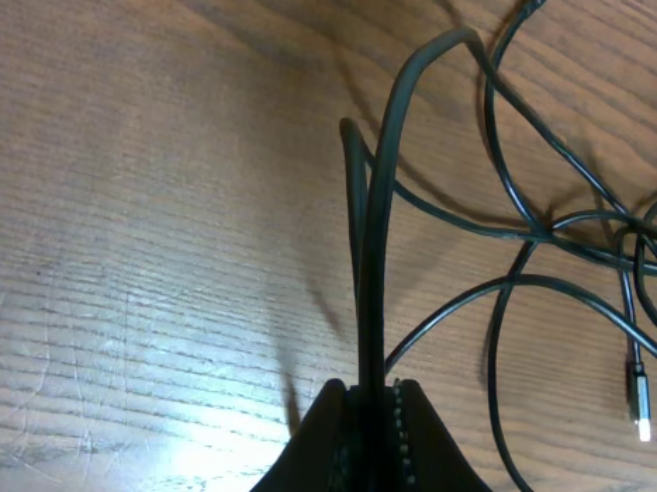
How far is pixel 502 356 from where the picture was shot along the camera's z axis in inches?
9.57

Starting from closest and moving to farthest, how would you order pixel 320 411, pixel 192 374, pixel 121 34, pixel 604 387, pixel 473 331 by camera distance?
1. pixel 320 411
2. pixel 121 34
3. pixel 192 374
4. pixel 473 331
5. pixel 604 387

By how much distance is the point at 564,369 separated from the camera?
252mm

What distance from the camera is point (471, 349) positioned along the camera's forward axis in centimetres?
23.9

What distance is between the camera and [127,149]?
19.7cm

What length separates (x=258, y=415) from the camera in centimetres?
22.2

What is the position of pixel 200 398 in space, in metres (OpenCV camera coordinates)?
(-0.058, 0.070, 0.216)

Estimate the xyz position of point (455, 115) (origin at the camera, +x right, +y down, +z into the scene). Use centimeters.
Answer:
(6.3, -6.4, 22.1)

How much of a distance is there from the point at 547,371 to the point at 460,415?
0.057m

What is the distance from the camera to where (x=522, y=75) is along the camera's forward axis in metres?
0.224

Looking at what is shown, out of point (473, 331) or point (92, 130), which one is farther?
point (473, 331)

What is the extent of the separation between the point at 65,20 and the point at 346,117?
0.384ft

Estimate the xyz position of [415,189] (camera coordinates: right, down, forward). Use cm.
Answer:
(4.3, -2.8, 22.2)

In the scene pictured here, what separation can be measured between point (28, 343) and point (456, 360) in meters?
0.196

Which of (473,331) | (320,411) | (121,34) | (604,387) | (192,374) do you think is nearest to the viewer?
(320,411)

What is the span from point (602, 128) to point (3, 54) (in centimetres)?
27.9

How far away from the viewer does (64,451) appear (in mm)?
208

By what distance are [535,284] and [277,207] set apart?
0.475 feet

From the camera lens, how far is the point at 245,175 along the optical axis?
8.15 inches

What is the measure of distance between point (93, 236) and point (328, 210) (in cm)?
10.0

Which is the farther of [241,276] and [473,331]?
[473,331]

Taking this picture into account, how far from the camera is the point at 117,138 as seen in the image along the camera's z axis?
7.73 inches

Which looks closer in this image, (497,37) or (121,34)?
(121,34)
